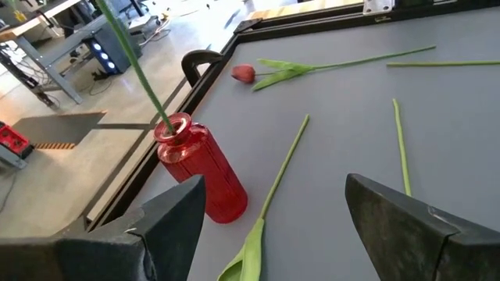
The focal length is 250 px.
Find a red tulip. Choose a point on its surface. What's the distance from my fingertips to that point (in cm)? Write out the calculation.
Where the fingertips would meet: pixel (276, 187), depth ≈ 11.0 cm
Red tulip: pixel (244, 71), depth ≈ 46.4 cm
Ahead = object depth - fingertip depth = 46.4 - 11.0 = 35.4 cm
Right of the fingertips ≈ -2.6 cm
Down from the fingertips ≈ -15.0 cm
Distance = √(ahead² + right² + down²) = √(35.4² + (-2.6)² + (-15.0)²) = 38.5 cm
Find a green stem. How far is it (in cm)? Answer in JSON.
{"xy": [306, 119], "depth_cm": 36.2}
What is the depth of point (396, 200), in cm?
7.8
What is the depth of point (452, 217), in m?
0.067
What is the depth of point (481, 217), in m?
0.217
